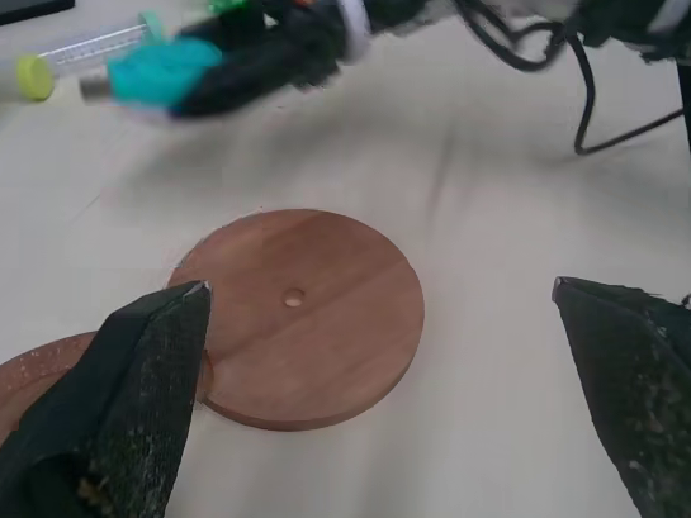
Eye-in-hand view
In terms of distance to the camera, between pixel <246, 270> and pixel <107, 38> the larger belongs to pixel <107, 38>.
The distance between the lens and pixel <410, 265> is 10.7 inches.
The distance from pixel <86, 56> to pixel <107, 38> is 1.2 inches.
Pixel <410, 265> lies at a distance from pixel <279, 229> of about 3.0 inches.
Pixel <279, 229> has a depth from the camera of 11.3 inches.
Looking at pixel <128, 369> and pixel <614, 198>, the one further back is pixel <614, 198>.
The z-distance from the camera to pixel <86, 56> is 17.0 inches.
